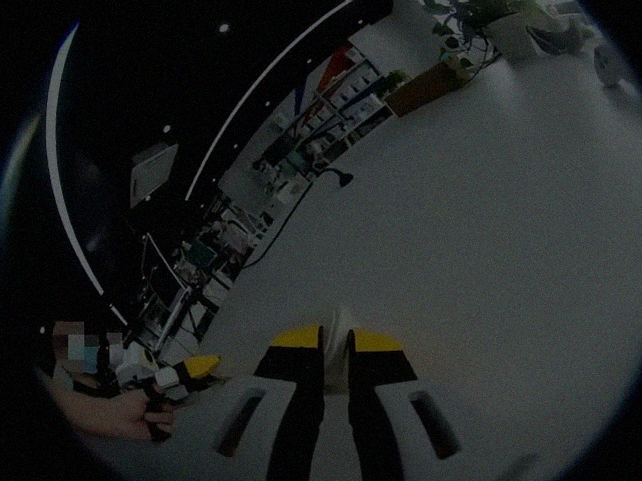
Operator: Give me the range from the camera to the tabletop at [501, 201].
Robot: 0.4 ft
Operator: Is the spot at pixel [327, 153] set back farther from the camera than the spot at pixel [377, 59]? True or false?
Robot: true
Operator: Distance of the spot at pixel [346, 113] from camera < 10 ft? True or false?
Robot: false
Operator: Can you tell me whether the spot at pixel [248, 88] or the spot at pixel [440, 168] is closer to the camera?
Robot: the spot at pixel [440, 168]
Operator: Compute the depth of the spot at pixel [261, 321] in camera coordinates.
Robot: 0.9 ft
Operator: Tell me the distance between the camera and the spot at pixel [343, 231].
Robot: 1.0 ft
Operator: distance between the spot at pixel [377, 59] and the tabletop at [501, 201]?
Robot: 18.8 ft
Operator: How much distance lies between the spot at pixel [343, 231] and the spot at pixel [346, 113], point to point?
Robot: 18.9 ft
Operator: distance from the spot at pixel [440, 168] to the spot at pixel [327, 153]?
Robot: 19.6 ft
